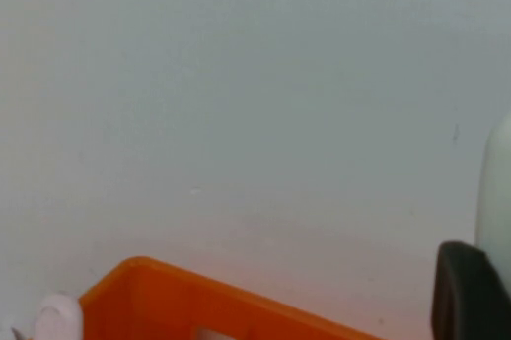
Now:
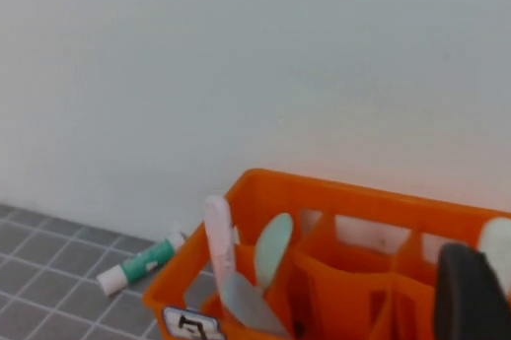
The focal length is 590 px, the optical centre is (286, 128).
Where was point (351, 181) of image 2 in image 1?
[283, 298]
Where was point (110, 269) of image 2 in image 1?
out of view
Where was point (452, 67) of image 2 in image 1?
[477, 151]
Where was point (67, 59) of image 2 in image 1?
out of view
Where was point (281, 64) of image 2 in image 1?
[214, 105]
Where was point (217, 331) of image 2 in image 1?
out of view
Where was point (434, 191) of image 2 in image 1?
[407, 334]
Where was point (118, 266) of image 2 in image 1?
out of view
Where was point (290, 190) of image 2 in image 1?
[190, 299]
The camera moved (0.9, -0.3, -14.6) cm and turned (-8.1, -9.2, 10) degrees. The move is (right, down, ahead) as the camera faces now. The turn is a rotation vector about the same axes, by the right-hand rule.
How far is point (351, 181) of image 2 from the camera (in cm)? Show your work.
Match in image 1: (283, 298)
Lens distortion: small
Without the rotation = (283, 298) rotated by (8.1, 9.2, -10) degrees = (399, 203)
Parallax in x = 399 − 351 = 48 px
Pixels from centre = 399 − 286 = 113 px
Depth = (focal length × move right − pixels from centre × move ahead) / parallax = (590 × 0.9 − 113 × (-14.6)) / 48 = (531 − (-1649.8)) / 48 = 2180.8 / 48 = 45.4 cm
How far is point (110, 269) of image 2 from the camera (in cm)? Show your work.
Match in image 1: out of view, so can't triangulate
Depth by eye ≈ 59.7 cm
